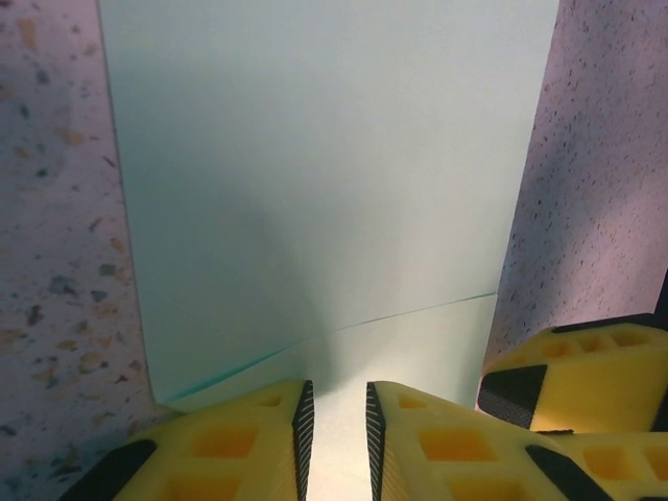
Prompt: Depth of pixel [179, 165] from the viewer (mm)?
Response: 63

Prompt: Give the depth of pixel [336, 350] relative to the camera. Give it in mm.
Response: 99

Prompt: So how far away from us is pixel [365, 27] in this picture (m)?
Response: 0.080

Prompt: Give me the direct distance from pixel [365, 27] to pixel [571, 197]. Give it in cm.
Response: 14.4

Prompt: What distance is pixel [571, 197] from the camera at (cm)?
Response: 18.1

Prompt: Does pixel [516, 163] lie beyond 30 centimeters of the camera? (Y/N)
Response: N

